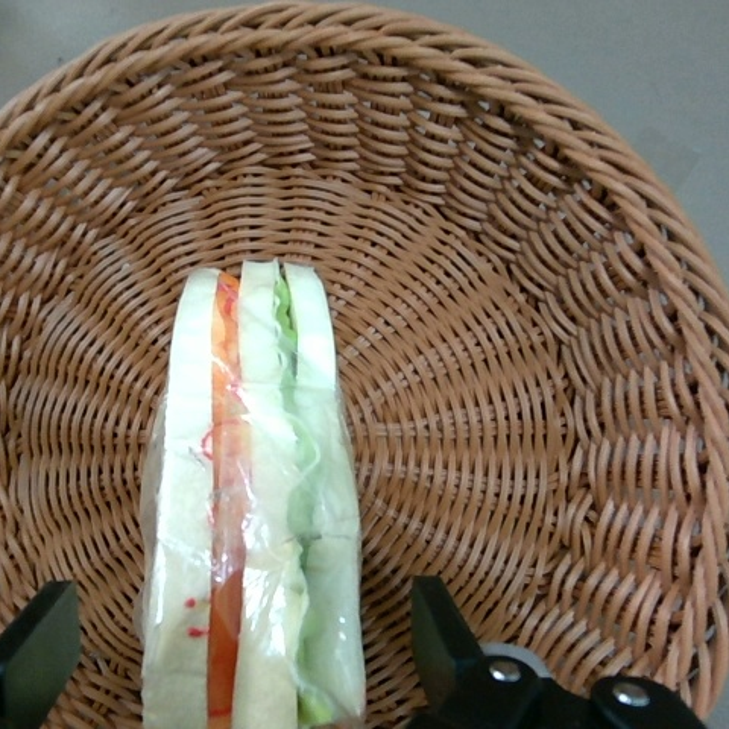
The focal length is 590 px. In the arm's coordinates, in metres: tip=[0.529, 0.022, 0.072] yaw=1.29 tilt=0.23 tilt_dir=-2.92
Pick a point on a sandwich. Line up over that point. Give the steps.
Sandwich: at (249, 532)
Where the gripper would land: (240, 561)
Offset right in the image ≈ 0.008 m
Offset up in the image ≈ 0.015 m
Image right, in the arm's axes = (cos(yaw), sin(yaw)) = (cos(1.29), sin(1.29)) = (0.277, 0.961)
Image up, in the arm's axes = (-sin(yaw), cos(yaw)) = (-0.961, 0.277)
Move = offset right × image right + offset up × image up = 0.008 × (0.277, 0.961) + 0.015 × (-0.961, 0.277) = (-0.012, 0.012) m
Goal = tip + move = (0.529, 0.022) + (-0.012, 0.012) = (0.517, 0.034) m
Distance to move = √((-0.012)² + 0.012²) = 0.017 m
Lined up before the move (within 0.02 m)? 0.017 < 0.02, so yes
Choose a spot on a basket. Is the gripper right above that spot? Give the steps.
Basket: at (523, 304)
Where the gripper would land: (240, 561)
Offset right in the image ≈ 0.096 m
Offset up in the image ≈ 0.079 m
Image right, in the arm's axes = (cos(yaw), sin(yaw)) = (cos(1.29), sin(1.29)) = (0.277, 0.961)
Image up, in the arm's axes = (-sin(yaw), cos(yaw)) = (-0.961, 0.277)
Move = offset right × image right + offset up × image up = 0.096 × (0.277, 0.961) + 0.079 × (-0.961, 0.277) = (-0.049, 0.114) m
Goal = tip + move = (0.529, 0.022) + (-0.049, 0.114) = (0.480, 0.136) m
Distance to move = √((-0.049)² + 0.114²) = 0.124 m
Lined up (within 0.02 m)? 0.124 ≥ 0.02, so no
